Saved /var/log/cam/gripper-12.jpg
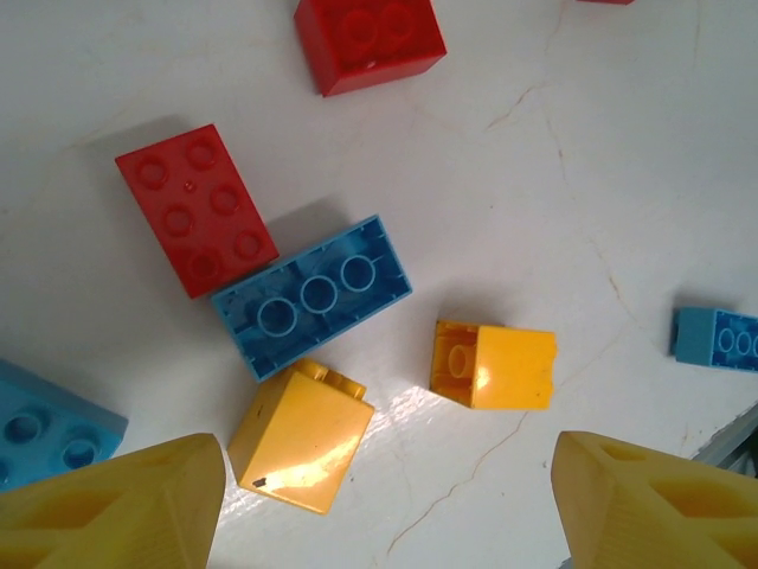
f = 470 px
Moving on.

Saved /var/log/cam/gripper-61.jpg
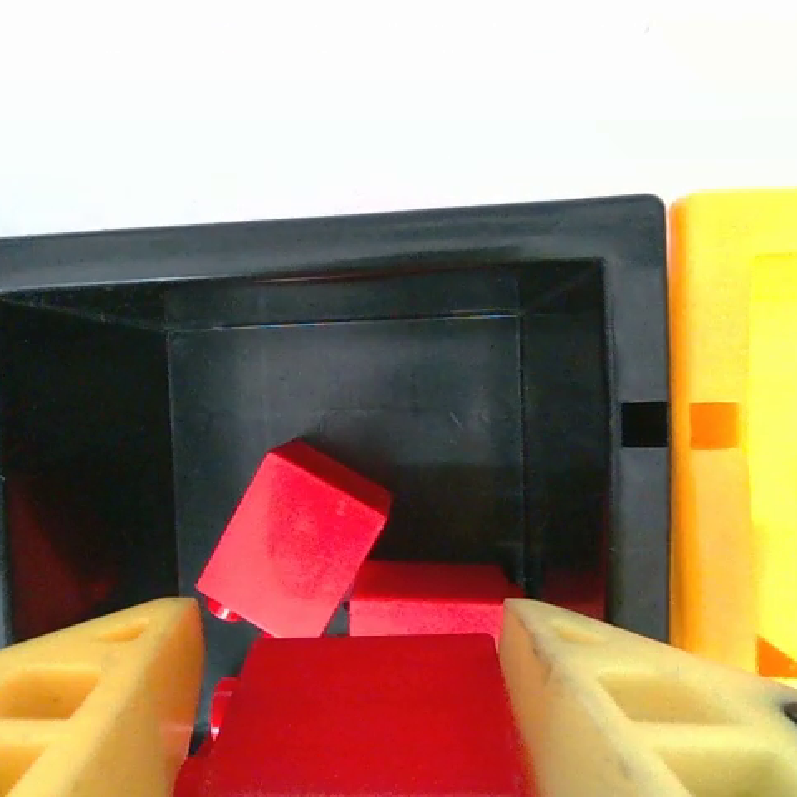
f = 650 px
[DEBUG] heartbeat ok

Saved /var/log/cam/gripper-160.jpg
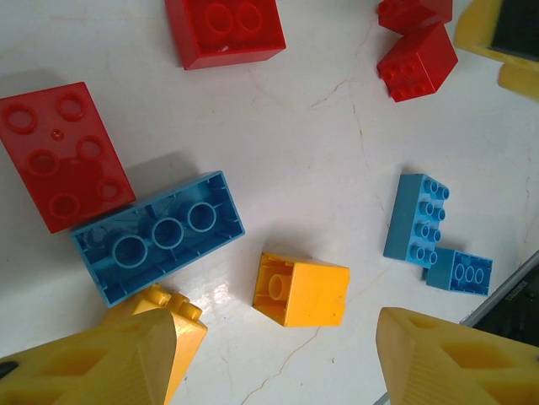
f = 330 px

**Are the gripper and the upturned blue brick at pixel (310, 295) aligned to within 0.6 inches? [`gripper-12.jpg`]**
no

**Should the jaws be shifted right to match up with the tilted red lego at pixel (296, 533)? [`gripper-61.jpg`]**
no

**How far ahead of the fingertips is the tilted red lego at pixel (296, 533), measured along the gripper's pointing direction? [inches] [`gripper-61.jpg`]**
That'd be 2.0 inches.

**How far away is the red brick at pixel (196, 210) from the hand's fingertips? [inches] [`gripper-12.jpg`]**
Close to 3.8 inches.

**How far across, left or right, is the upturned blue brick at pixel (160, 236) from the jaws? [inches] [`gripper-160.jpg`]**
Best guess: 1.9 inches to the left.

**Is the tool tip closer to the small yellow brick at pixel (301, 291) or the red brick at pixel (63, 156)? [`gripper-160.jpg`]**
Nearer: the small yellow brick

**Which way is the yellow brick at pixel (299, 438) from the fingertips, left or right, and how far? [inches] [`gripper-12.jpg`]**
Best guess: 1.1 inches to the left.

